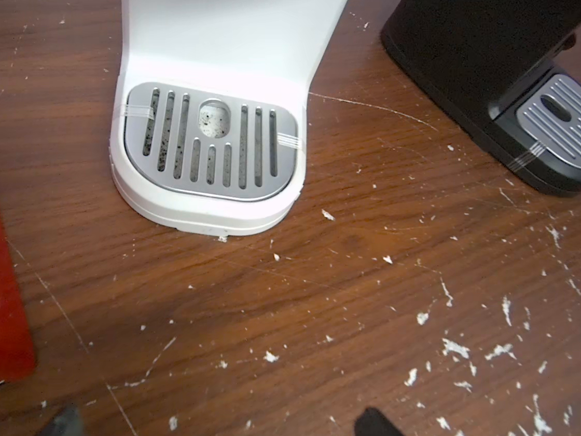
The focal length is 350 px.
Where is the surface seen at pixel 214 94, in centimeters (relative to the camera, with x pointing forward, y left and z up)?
(20.8, 4.8, 7.1)

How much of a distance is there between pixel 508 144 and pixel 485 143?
15 mm

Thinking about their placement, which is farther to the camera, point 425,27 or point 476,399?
point 425,27

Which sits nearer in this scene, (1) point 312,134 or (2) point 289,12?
(2) point 289,12

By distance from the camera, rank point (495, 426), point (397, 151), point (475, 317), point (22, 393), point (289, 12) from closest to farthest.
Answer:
point (22, 393) → point (289, 12) → point (495, 426) → point (475, 317) → point (397, 151)

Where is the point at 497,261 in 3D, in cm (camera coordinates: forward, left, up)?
(27.2, -13.4, -2.6)

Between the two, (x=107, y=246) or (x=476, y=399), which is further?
(x=476, y=399)

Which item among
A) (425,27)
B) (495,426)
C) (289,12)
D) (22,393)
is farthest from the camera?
(425,27)

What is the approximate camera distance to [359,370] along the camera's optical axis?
0.656 feet

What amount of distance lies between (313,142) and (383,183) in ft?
0.182

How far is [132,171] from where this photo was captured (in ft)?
0.558

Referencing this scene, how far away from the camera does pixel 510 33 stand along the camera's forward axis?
28.1 centimetres

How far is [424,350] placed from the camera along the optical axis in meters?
0.221

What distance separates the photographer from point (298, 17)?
194 mm

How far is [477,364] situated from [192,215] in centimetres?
18.1

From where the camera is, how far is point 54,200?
169mm

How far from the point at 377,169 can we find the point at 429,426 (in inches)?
5.84

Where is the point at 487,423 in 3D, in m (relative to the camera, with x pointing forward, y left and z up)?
(0.218, -0.101, -0.102)

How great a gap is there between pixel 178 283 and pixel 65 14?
0.673 ft

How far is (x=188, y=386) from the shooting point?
16.2 cm

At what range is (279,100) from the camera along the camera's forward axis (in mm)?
226

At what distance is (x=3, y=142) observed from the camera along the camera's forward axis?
16.9cm

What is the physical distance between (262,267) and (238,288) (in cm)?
1.9
